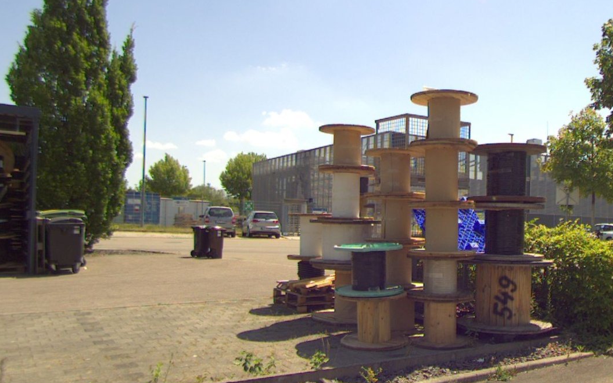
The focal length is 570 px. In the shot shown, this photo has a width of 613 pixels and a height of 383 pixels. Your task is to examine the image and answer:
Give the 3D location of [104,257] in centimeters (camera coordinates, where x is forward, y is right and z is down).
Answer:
(1621, -522, 171)

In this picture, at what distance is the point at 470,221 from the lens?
812cm

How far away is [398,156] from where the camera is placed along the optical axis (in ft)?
23.5

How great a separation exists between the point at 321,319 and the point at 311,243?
1.67 metres

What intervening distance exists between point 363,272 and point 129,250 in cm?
1341

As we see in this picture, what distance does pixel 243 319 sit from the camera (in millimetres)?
7587

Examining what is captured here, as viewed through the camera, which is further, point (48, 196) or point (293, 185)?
point (293, 185)

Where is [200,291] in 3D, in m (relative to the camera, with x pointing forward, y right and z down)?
(10.31, -1.78, 1.68)

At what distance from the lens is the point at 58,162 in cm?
1817

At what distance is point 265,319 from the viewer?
7.72 meters

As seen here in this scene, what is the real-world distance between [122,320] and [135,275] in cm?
507

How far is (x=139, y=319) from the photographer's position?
7845mm

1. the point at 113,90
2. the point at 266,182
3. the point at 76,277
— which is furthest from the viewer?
the point at 266,182

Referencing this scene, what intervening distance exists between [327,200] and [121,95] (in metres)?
13.4

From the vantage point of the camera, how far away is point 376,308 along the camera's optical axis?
6.38m

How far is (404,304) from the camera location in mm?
7138

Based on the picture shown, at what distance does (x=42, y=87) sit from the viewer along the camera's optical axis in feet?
59.7

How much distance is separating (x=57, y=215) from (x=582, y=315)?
445 inches

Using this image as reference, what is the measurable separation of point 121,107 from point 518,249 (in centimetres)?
1473

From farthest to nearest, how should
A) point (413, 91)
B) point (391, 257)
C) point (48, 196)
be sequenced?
point (48, 196), point (391, 257), point (413, 91)

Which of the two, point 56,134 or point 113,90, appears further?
point 113,90

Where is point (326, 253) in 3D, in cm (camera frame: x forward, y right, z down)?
(785, 29, 82)
